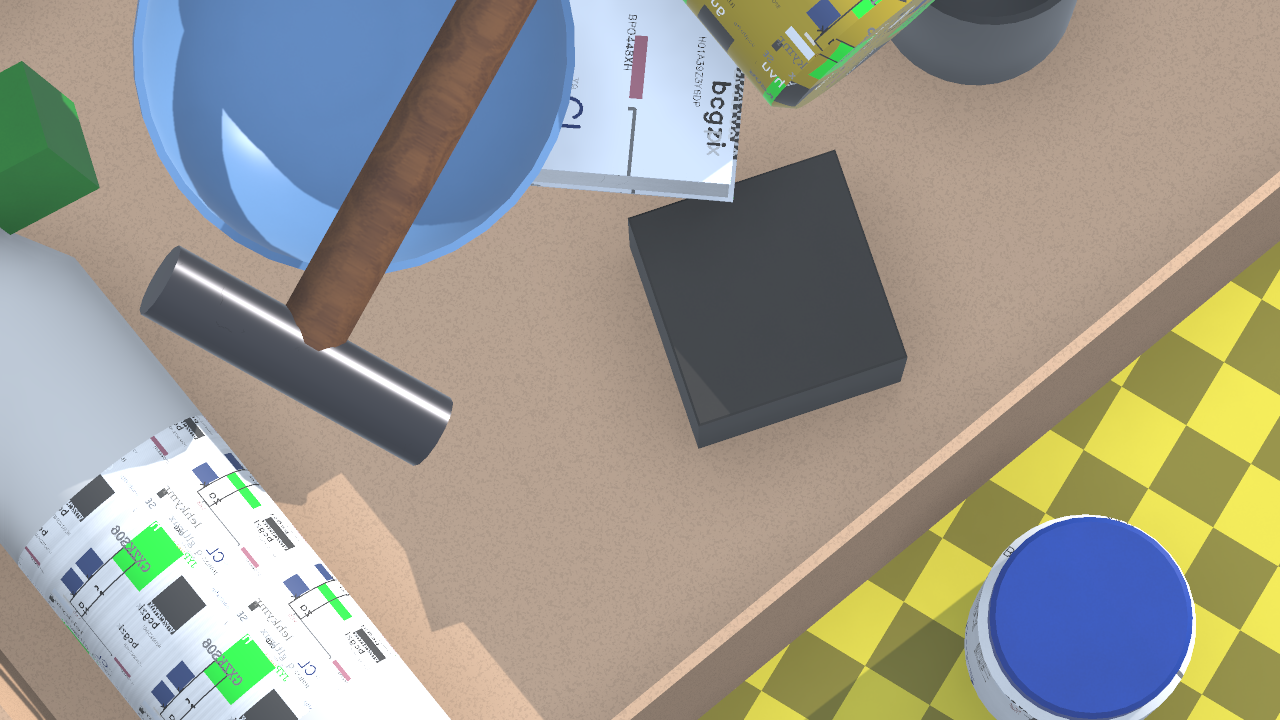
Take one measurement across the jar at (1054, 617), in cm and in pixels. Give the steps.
True size ~ 8.4 cm
Opposite edges: (968, 617), (1195, 617)
Apparent size = 1195 - 968 = 227 px
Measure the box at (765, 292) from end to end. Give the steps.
True size ~ 8.8 cm
Opposite edges: (733, 197), (805, 412)
Apparent size = sqrt((805 - 733)**2 + (412 - 197)**2) = 227 px
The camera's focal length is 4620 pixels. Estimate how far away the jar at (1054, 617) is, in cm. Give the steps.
Distance = focal length * true size / apparent size = 4620 * 8.4 / 227 = 171.0 cm
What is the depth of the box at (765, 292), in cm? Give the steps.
Distance = focal length * true size / apparent size = 4620 * 8.8 / 227 = 179.1 cm
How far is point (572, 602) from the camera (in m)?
1.749
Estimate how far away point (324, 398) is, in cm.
158.4
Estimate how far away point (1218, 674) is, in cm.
174.5
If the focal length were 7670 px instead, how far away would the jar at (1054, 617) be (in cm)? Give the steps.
Distance = focal length * true size / apparent size = 7670 * 8.4 / 227 = 283.8 cm
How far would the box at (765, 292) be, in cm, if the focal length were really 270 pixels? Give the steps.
Distance = focal length * true size / apparent size = 270 * 8.8 / 227 = 10.5 cm
